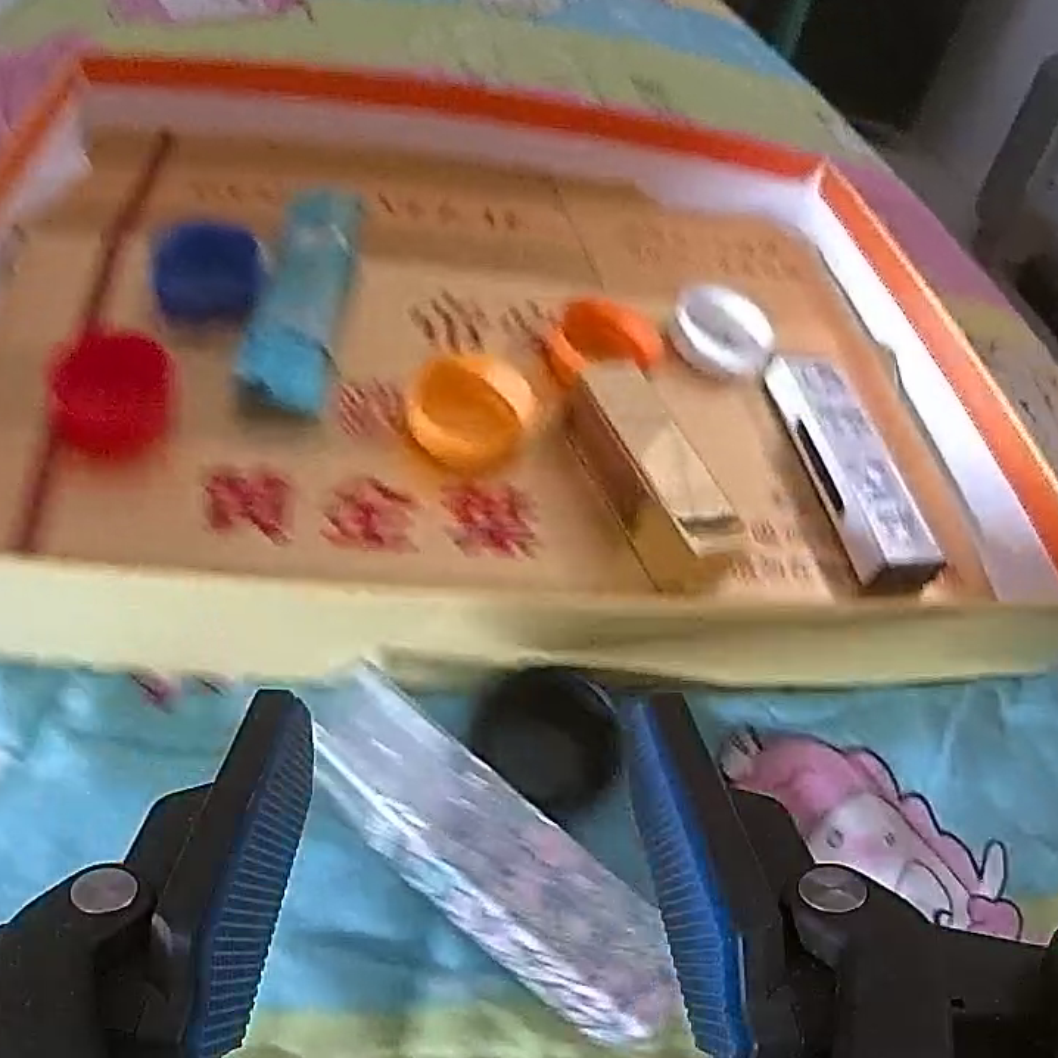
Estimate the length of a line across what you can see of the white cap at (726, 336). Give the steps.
Physical size ≈ 3.3 cm
Edge pixels: (674, 310), (771, 359)
Size in pixels = √((771 − 674)² + (359 − 310)²) = 109 px
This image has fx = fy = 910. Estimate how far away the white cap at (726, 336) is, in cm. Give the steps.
Distance from the camera = focal length × physical size ÷ size in pixels = 910 × 3.3 ÷ 109 = 27.6 cm
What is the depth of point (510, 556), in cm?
20.6
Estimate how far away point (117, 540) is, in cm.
18.5
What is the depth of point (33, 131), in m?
0.25
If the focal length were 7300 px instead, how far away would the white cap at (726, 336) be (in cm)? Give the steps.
Distance from the camera = focal length × physical size ÷ size in pixels = 7300 × 3.3 ÷ 109 = 221.0 cm
